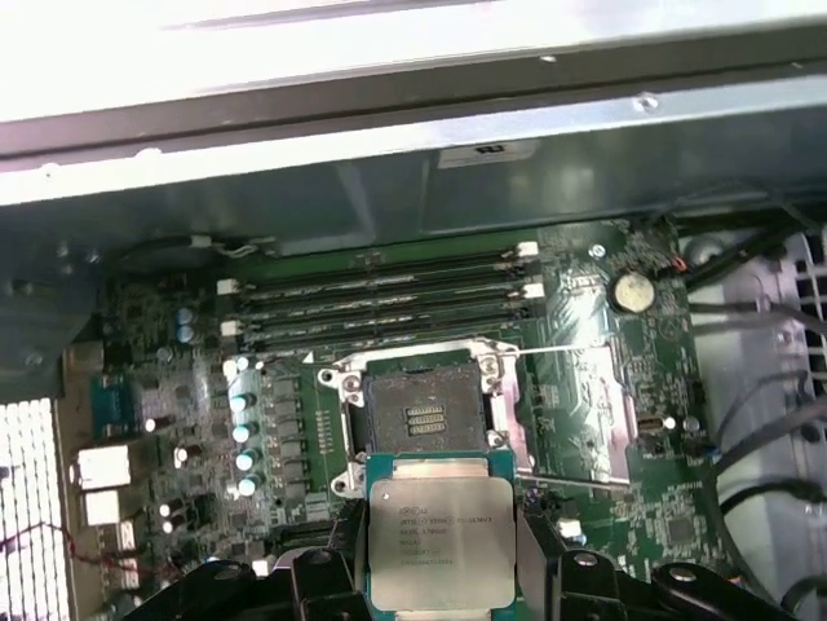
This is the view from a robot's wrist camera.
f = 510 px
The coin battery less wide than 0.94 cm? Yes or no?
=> no
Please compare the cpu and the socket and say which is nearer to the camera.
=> the cpu
